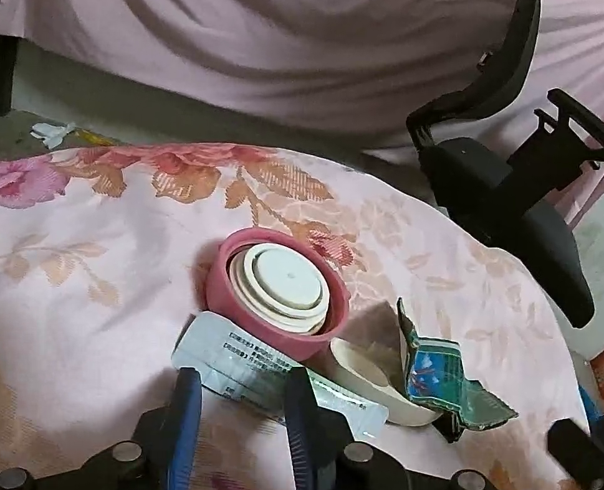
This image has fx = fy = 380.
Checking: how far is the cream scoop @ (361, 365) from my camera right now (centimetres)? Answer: 14.9 centimetres.
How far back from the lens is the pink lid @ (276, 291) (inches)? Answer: 5.4 inches.
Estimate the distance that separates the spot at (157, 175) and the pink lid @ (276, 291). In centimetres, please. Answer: 9.1 centimetres.
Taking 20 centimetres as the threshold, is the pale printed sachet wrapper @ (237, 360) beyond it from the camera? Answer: No.
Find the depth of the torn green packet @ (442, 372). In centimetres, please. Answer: 15.2 centimetres.
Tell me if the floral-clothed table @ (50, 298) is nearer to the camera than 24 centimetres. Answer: Yes.
